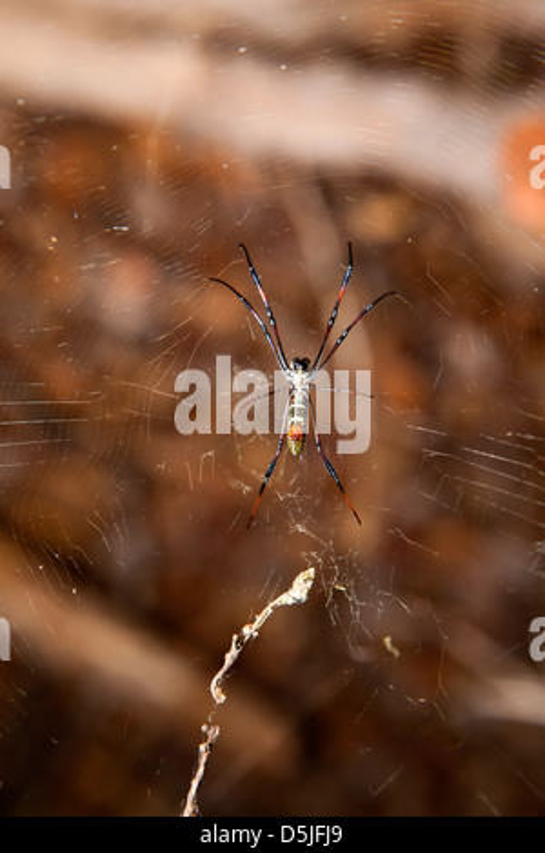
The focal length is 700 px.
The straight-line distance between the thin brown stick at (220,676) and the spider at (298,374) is 10 centimetres.
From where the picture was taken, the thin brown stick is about 22 centimetres away.
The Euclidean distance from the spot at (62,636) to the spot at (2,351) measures 9 centimetres.
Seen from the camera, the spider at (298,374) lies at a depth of 22 centimetres.
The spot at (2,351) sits 22 centimetres from the camera.
